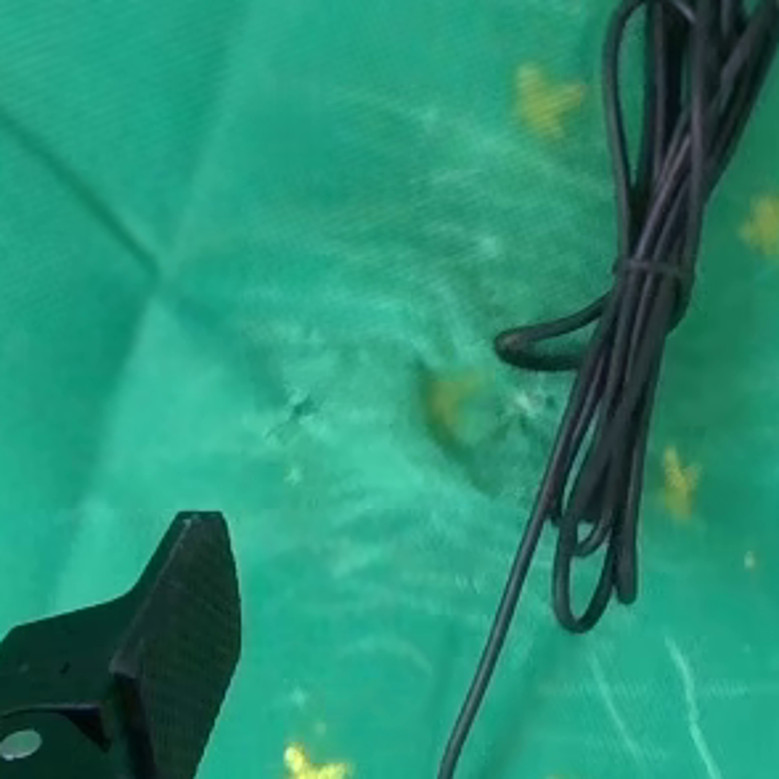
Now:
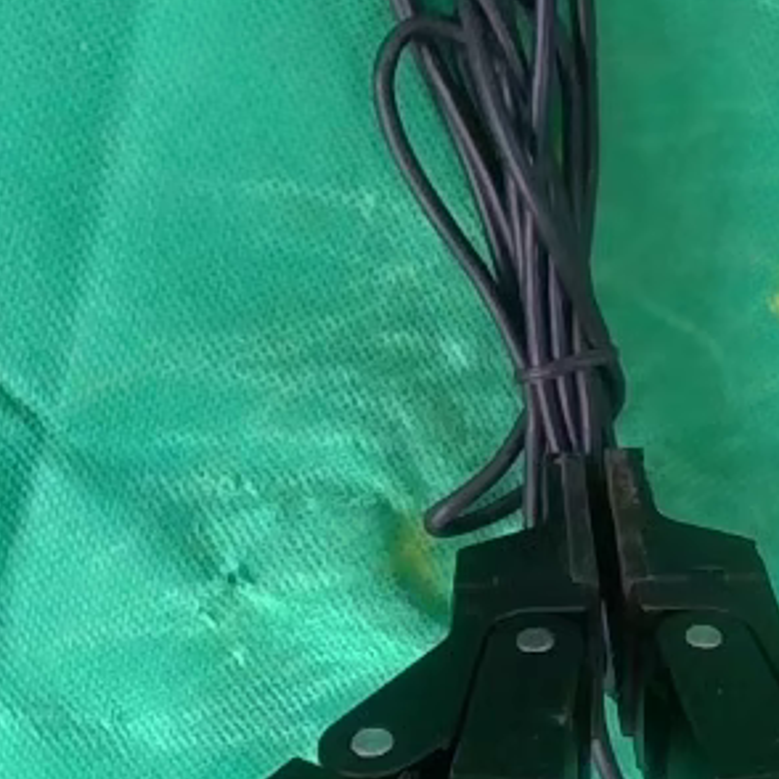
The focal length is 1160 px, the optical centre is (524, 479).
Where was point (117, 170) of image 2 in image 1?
[239, 70]
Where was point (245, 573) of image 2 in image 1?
[307, 406]
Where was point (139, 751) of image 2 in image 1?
hidden
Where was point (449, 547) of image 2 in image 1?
[468, 403]
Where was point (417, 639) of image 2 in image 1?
[439, 473]
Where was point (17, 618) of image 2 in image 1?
[121, 427]
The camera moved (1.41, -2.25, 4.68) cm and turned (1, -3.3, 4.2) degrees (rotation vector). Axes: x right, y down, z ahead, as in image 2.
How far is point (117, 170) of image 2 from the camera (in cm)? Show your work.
Match in image 1: (239, 70)
Lens distortion: small
Without the rotation = (239, 70) rotated by (-1, 3.3, -4.2) degrees = (283, 117)
Disparity in x = 283 - 117 = 166 px
Pixels from centre = 283 - 524 = -241 px
Depth = (focal length * move right - pixels from centre * move ahead) / disparity = (1160 * 1.41 - (-241) * 4.68) / 166 = (1635.6 - (-1127.88)) / 166 = 2763.48 / 166 = 16.6 cm
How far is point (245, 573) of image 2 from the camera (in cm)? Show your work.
Match in image 1: (307, 406)
Lens distortion: small
Without the rotation = (307, 406) rotated by (-1, 3.3, -4.2) degrees = (372, 440)
Disparity in y = 440 - 573 = -133 px
Pixels from centre = 440 - 479 = -39 px
Depth = (focal length * move down - pixels from centre * move ahead) / disparity = (1160 * (-2.25) - (-39) * 4.68) / (-133) = (-2610 - (-182.52)) / (-133) = -2427.48 / (-133) = 18.3 cm
